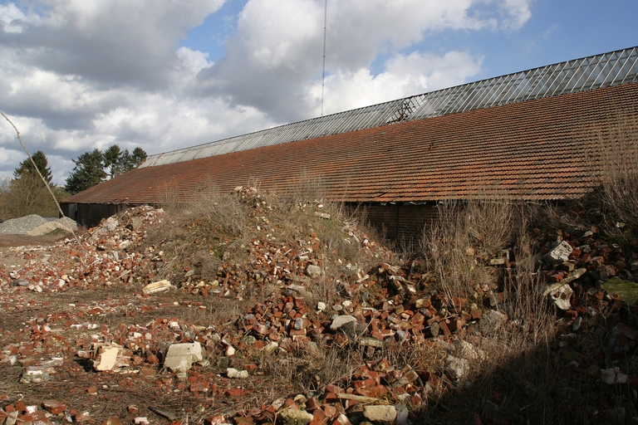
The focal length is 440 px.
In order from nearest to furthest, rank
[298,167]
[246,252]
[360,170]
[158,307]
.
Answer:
[158,307] < [246,252] < [360,170] < [298,167]

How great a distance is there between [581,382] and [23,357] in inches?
236

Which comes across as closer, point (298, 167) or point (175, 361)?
point (175, 361)

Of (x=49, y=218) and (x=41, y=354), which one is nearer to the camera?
(x=41, y=354)

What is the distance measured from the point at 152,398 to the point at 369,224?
319 inches

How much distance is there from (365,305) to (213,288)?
3777mm

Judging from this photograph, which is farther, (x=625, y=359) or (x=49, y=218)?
(x=49, y=218)

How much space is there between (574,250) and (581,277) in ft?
1.87

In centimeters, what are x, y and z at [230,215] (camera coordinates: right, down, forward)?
(-216, 7, 1062)

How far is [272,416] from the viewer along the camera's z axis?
369cm

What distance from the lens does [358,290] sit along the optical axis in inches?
272

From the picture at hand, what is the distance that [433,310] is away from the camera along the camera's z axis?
5.93 metres

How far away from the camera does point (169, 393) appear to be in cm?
432

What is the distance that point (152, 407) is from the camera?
4.01 meters

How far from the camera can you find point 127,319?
266 inches

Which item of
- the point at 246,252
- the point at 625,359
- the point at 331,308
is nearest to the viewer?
the point at 625,359

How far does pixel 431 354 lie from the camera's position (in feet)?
15.3

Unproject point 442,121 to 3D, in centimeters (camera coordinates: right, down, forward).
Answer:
(446, -329, 1573)

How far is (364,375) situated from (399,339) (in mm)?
1159

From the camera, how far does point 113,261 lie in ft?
35.0

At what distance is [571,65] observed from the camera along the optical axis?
47.2 ft

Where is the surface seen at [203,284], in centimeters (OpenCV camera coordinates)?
(-242, 150, 908)

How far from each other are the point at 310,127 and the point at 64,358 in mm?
19461
